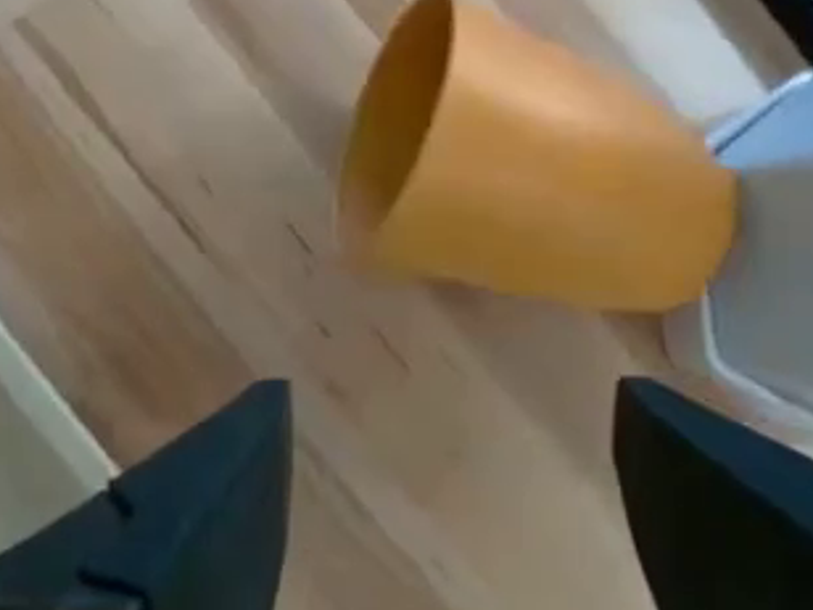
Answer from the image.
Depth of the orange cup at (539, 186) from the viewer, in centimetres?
21.8 cm
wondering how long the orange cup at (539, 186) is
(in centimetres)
11.6 cm
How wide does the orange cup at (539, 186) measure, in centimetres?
6.8 cm
